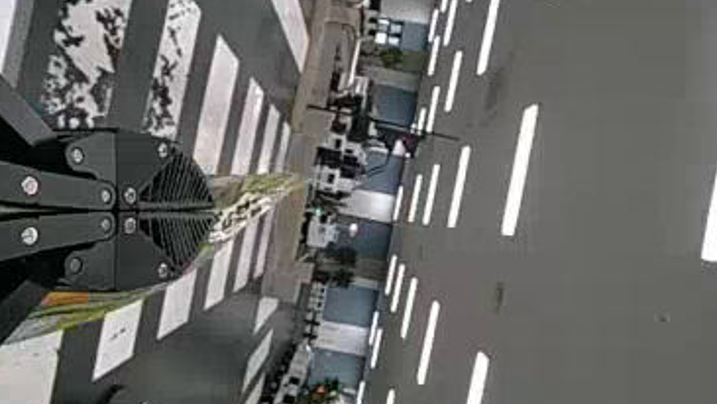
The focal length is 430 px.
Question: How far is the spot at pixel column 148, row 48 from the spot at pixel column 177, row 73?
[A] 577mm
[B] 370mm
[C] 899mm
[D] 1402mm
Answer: B

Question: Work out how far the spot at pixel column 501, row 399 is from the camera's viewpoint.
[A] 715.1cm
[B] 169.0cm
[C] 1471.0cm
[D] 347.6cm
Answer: D

